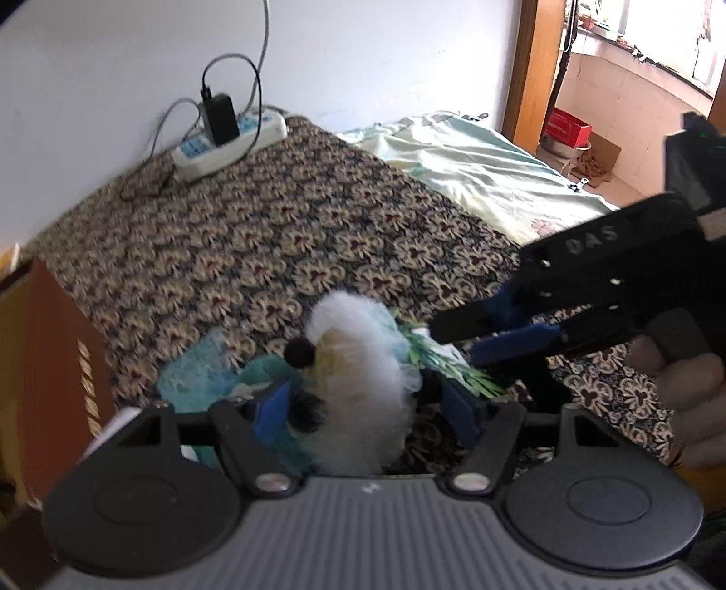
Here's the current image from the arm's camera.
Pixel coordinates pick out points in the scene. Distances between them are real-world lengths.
Operator: What is the Euclidean distance between the spot at pixel (498, 233) and the spot at pixel (291, 292)? A rough figure will do. Tell me briefly.
Robot: Best guess: 21 cm.
Operator: For the spot at pixel (291, 292) and the spot at pixel (638, 475), whose distance to the camera is larger? Tell me briefly.
Robot: The spot at pixel (291, 292) is farther.
Operator: The spot at pixel (132, 317) — depth? A rough figure will do. Tell me briefly.
Robot: Maybe 26 cm.
Operator: Depth reading at the spot at pixel (247, 322)? A rough figure will do. Tell me briefly.
Robot: The depth is 25 cm.
Operator: please estimate depth for the spot at pixel (498, 233)
A rough figure will do. Tell me briefly.
Robot: I'd estimate 32 cm.
Operator: Which lies at the greater depth: the spot at pixel (150, 160) or the spot at pixel (165, 339)? Tell me briefly.
Robot: The spot at pixel (150, 160) is the more distant one.
